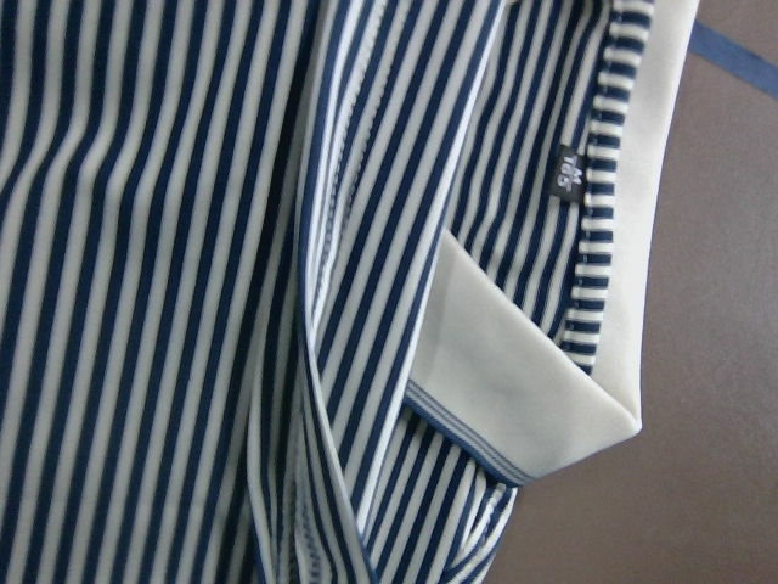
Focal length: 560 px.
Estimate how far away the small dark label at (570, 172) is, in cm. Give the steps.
True size ≈ 1.3 cm
Opposite edges: (564, 200), (576, 152)
Size in pixels = √((576 - 564)² + (200 - 152)²) = 49 px
Depth = focal length · true size / size in pixels = 560 · 1.3 / 49 = 14.9 cm
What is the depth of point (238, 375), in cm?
14.0
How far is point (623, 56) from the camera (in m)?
0.155
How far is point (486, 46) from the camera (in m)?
0.139
